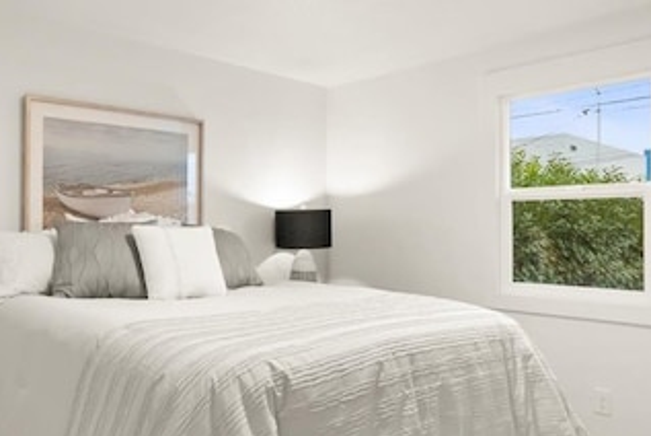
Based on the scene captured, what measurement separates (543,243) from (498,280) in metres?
0.33

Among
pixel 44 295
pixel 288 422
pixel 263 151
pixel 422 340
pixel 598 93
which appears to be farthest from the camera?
pixel 263 151

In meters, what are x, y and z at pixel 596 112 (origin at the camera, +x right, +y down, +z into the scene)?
(1.42, -0.55, 3.14)

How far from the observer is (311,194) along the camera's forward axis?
433 cm

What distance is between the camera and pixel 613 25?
2.95 metres

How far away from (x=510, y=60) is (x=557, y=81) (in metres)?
0.32

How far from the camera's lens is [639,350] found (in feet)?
9.20

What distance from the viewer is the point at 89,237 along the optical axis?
269cm

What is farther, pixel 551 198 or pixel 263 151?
pixel 263 151

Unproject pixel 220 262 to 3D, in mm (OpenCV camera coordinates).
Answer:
(-537, 231, 3053)

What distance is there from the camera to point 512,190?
3406mm

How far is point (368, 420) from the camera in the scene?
1587 millimetres

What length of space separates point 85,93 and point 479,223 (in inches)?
90.5

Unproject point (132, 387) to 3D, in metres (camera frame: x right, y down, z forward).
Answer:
(-0.48, 0.43, 1.48)

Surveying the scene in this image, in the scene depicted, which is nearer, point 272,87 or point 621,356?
point 621,356

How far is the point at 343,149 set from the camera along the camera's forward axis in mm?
4332

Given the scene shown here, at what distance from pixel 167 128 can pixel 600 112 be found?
2.38 meters

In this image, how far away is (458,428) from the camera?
183 cm

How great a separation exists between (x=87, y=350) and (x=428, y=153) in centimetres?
258

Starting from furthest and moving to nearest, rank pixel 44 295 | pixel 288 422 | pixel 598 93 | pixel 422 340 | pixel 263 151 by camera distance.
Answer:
pixel 263 151
pixel 598 93
pixel 44 295
pixel 422 340
pixel 288 422

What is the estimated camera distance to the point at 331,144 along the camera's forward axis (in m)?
4.42

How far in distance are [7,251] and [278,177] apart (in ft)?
6.29

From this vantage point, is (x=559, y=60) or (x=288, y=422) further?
(x=559, y=60)
